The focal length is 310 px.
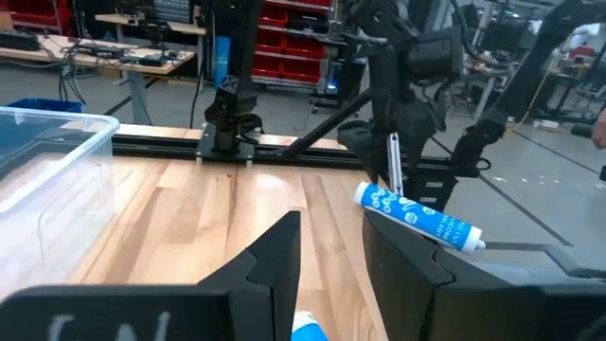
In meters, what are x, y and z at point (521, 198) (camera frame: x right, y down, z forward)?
(1.905, 0.222, 2.683)

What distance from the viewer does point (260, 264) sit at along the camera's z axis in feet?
0.217

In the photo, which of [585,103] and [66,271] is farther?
[585,103]

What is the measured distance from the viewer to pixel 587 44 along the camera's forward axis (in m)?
4.167

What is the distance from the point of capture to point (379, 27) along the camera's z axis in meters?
0.420

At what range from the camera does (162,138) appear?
2.318 ft

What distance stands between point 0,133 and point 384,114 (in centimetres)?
54.8

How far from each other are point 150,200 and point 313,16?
12.651 feet

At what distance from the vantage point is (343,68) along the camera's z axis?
386.9 centimetres

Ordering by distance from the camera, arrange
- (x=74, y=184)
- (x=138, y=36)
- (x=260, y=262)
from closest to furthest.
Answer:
(x=260, y=262)
(x=74, y=184)
(x=138, y=36)

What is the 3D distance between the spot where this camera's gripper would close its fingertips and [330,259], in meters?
0.368

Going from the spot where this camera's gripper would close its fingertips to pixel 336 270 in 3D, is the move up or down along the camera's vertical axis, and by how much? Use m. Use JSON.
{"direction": "down", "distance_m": 0.120}

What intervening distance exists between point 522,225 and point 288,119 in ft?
7.934

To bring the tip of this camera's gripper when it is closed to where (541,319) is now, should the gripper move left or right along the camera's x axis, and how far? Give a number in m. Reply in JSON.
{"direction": "right", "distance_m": 0.018}

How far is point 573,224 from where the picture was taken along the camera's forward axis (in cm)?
242.9

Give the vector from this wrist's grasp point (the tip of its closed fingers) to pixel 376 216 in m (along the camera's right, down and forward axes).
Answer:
(0.013, -0.005, -0.010)

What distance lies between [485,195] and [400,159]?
2.408 m

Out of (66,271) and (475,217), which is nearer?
(66,271)

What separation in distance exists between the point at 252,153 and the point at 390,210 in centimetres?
32.3

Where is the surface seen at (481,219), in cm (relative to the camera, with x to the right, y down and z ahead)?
(133.2, 34.8, 230.6)

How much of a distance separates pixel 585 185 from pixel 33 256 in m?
4.293

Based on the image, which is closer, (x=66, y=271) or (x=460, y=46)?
(x=66, y=271)

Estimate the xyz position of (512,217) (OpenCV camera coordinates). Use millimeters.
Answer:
(1638, 349, 2403)

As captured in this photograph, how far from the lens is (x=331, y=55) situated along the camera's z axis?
3.901m

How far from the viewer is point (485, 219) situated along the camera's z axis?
2.315 meters

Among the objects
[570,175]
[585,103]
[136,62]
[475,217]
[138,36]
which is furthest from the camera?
[585,103]

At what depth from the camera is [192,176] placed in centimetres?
61.0
